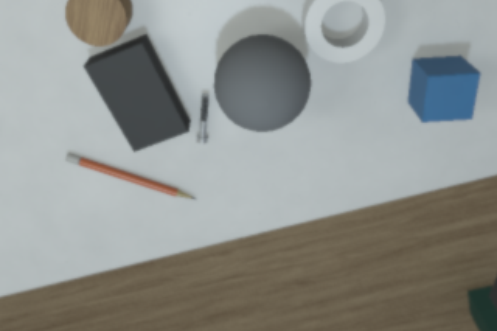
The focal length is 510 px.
sideways offset the roll of tape at (359, 36) vs gripper
Answer in centimetres. Round it. right 9
State the lateral offset of the box at (139, 92) with respect to the gripper tips. Answer in centimetres. Round it. left 6
Tell the distance of the fingers tips to the block at (443, 89). Answer in centimetres. Round it. Number only. 29
For alignment with the bolt at (204, 120), what lateral step should the arm take? Answer in centimetres. Round it. left 2
How far across, left or right, is the cylinder at (98, 13) from the jaws? Answer in centimetres. Round it. left 8
Camera view: the ball at (261, 83) left or right of the gripper? right
